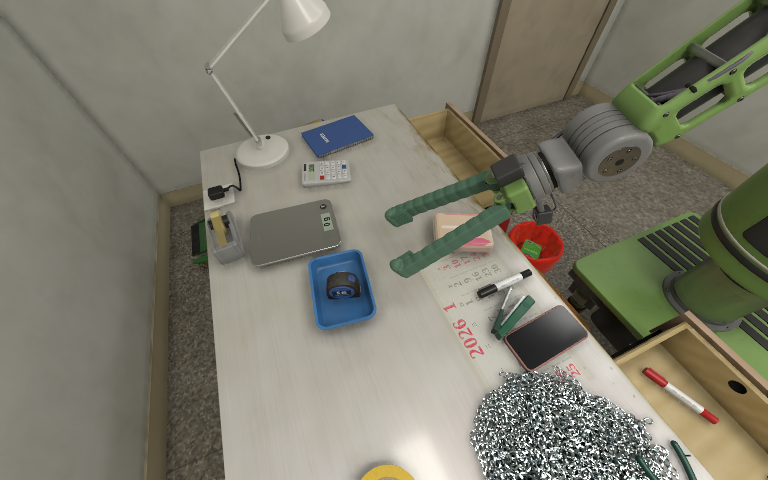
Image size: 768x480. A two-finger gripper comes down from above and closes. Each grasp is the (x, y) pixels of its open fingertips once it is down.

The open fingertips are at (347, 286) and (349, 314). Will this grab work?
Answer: No

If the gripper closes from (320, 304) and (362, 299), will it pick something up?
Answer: No

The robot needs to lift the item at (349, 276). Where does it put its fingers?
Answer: [[322, 290], [363, 283]]

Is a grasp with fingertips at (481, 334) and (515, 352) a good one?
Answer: No

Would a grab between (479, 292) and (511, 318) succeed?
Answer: No

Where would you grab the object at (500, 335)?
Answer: [[493, 308], [523, 325]]

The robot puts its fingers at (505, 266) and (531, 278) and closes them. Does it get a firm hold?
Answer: No

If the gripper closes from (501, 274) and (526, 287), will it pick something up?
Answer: Yes

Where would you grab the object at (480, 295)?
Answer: [[497, 275], [523, 290]]

